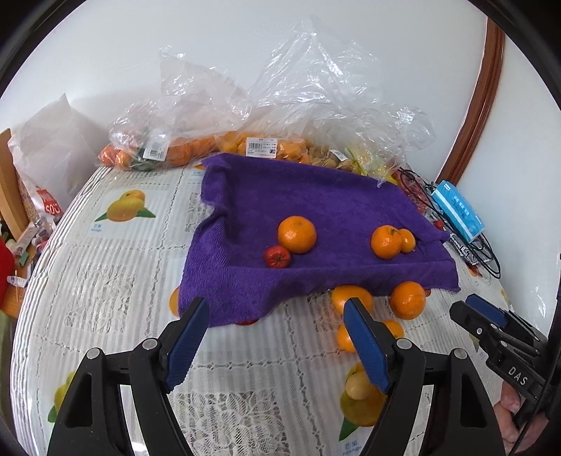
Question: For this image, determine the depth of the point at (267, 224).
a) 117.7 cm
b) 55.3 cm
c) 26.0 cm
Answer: c

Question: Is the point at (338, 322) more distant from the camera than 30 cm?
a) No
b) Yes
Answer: a

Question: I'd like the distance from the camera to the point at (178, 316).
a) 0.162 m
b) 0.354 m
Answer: a

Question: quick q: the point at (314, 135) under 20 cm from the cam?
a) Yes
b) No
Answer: b

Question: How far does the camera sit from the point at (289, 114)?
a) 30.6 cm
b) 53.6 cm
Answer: a

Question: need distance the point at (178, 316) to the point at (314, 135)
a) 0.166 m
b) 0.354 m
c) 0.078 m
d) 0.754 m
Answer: b

